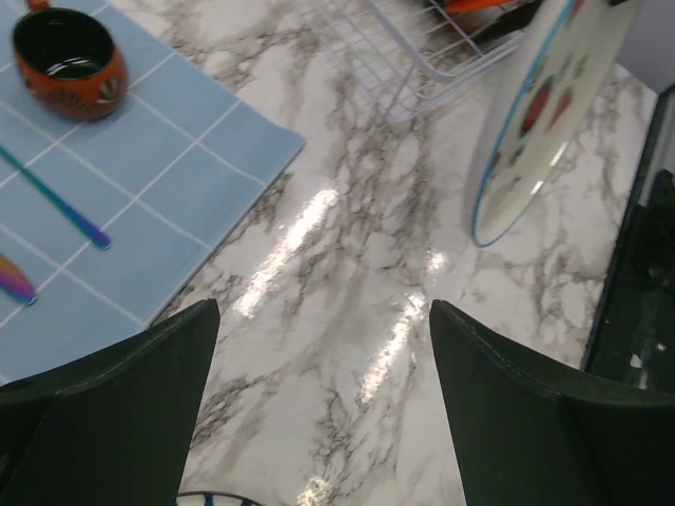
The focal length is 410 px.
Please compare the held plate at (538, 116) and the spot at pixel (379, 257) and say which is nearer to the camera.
the held plate at (538, 116)
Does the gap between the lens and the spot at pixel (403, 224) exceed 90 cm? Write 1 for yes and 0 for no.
0
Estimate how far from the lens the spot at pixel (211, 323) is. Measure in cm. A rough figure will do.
15 cm
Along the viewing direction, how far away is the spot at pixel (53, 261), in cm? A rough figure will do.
33 cm
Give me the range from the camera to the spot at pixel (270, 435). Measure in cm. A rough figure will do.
33 cm
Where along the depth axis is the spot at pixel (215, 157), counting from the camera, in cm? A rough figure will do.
40 cm
